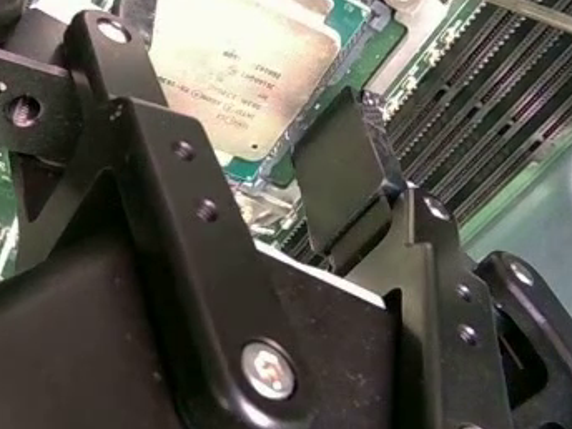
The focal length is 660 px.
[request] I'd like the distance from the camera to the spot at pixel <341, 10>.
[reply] 14.1 centimeters
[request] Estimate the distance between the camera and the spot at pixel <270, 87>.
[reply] 14.9 centimeters
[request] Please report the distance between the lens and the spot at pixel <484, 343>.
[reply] 9.8 centimeters
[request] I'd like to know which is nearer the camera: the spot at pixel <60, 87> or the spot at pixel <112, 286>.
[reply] The spot at pixel <112, 286>
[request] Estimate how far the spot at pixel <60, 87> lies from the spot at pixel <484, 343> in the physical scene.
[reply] 7.6 centimeters
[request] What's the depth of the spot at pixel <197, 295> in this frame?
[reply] 7.0 centimeters
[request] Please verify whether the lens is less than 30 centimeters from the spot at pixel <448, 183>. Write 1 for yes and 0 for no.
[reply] 1
